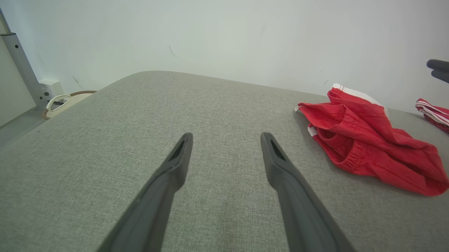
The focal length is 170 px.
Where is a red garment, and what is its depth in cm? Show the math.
Pixel: (373, 149)
Edge pixels: (352, 173), (390, 123)
Apparent size = √((390 - 352)² + (173 - 123)²) = 63 px
True size ≈ 7.4 cm
Depth = focal length · true size / apparent size = 170 · 7.4 / 63 = 20.0 cm
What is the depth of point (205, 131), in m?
0.24
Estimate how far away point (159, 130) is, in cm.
23.7
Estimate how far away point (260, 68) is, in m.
0.56
